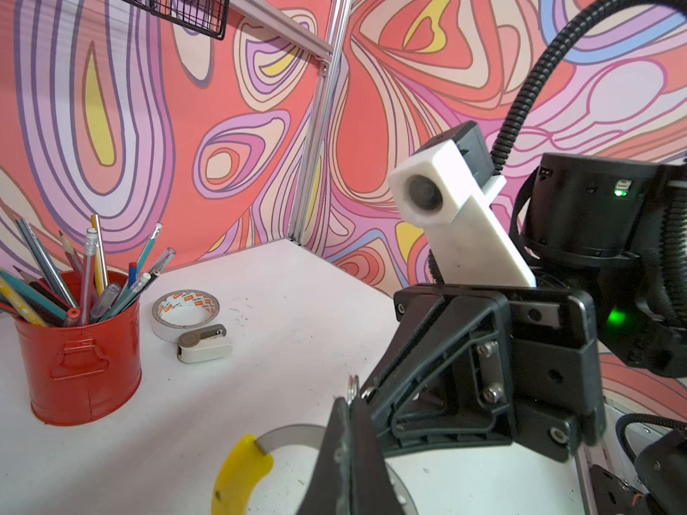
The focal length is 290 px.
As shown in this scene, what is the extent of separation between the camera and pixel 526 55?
1.685ft

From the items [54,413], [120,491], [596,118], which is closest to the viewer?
[120,491]

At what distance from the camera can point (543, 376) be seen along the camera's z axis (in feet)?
0.440

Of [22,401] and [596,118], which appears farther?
[596,118]

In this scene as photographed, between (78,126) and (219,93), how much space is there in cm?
22.8

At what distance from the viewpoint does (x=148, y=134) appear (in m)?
0.474

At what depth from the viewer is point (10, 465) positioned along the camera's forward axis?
25.8 centimetres

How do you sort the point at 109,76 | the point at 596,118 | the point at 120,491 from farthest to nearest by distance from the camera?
the point at 596,118
the point at 109,76
the point at 120,491

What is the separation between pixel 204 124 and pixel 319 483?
0.611 meters

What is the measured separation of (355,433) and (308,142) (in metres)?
0.787

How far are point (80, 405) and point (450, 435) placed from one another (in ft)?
1.149

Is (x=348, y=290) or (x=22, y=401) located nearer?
(x=22, y=401)

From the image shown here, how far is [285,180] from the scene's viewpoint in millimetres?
779

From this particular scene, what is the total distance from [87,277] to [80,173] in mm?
278

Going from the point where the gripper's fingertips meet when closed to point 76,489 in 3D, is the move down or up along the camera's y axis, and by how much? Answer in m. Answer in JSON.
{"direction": "down", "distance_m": 0.138}

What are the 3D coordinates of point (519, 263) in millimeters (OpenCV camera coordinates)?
(88, 3, 143)

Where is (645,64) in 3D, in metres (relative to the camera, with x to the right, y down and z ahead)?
(0.473, -0.282, 0.438)

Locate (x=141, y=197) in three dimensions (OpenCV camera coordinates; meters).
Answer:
(-0.347, -0.097, 0.500)

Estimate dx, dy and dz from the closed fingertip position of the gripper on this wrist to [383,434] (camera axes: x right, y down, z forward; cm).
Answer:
(1.5, 1.6, 2.1)

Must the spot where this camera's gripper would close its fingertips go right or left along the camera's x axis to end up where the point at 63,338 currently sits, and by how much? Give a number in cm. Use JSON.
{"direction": "left", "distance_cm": 24.2}

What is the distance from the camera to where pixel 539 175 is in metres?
0.179

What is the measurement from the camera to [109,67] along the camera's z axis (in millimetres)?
403

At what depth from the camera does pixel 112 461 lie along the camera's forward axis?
27.8 cm

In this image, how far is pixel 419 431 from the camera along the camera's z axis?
122 mm

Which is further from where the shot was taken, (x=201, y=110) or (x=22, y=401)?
(x=201, y=110)

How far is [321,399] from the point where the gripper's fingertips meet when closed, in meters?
0.330

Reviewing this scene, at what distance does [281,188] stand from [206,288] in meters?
0.340
